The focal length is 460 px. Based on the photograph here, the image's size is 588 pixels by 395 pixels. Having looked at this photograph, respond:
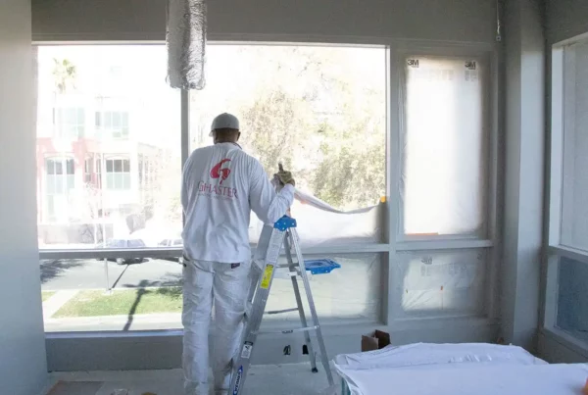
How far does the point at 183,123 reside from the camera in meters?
3.11

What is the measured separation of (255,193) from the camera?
8.47 feet

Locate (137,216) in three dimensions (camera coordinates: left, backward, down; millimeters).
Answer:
(1078, -3156, 128)

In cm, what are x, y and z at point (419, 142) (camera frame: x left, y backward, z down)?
(-91, -331, -40)

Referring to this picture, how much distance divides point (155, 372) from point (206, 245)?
1.14 m

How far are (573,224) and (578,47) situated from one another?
1180 millimetres

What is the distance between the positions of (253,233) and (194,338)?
901 mm

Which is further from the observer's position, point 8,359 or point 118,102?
point 118,102

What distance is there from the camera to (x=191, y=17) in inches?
103

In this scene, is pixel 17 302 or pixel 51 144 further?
pixel 51 144

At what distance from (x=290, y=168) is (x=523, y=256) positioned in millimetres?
1739

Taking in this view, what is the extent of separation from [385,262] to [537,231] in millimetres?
1065

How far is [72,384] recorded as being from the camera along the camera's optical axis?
288 centimetres

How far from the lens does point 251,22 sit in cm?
306

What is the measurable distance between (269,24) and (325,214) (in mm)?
1357

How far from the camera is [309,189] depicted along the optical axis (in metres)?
3.25

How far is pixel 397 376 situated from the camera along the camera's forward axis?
1628 millimetres

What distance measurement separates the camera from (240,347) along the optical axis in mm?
2568

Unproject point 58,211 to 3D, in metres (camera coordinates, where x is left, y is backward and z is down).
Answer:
(1.60, -3.10, 0.09)

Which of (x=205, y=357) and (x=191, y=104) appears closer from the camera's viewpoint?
(x=205, y=357)

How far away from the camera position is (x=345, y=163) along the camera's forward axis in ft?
10.7
